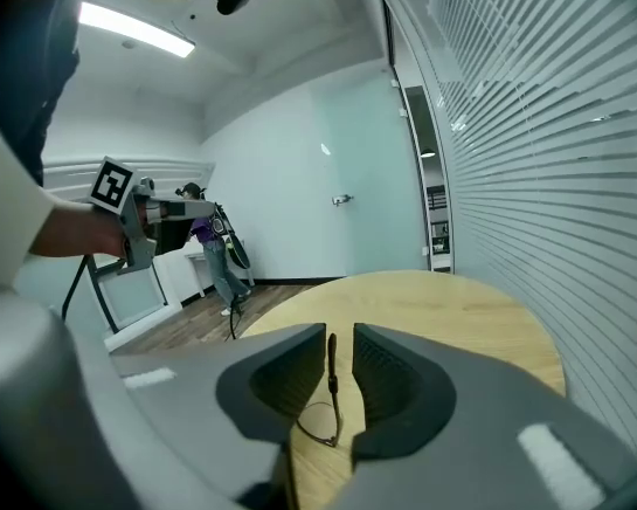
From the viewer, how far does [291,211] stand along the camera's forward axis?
2.06 meters

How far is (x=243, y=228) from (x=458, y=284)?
259.5cm

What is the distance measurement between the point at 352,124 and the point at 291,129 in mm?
720

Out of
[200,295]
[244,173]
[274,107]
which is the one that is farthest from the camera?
[200,295]

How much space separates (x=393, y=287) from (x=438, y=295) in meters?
0.12

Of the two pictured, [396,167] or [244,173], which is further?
[244,173]

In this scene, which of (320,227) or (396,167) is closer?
(396,167)

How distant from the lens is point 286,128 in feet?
5.71

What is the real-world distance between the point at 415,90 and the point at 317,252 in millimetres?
2129

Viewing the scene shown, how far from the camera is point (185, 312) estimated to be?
2.21 meters

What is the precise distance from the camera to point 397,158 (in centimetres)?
138.2

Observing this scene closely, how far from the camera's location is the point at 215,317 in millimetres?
1965

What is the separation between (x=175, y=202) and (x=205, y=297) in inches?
117.59

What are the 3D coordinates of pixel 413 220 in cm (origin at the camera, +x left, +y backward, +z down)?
(-90.0, -151.7, -32.1)

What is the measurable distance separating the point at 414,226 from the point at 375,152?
80.5 cm

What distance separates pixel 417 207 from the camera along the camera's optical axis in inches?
57.50

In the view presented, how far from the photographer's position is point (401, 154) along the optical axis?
1359 mm

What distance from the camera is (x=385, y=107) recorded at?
1.25 m

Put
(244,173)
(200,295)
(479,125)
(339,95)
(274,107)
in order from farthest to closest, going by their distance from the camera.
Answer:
(200,295) > (244,173) > (274,107) > (339,95) > (479,125)

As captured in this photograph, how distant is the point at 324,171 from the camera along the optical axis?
1737mm

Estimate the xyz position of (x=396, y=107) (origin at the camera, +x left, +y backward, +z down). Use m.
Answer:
(-0.700, -1.212, -1.368)

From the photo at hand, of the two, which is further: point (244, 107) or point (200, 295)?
point (200, 295)

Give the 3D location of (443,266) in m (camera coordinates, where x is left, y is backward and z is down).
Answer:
(-1.308, -1.600, 0.141)
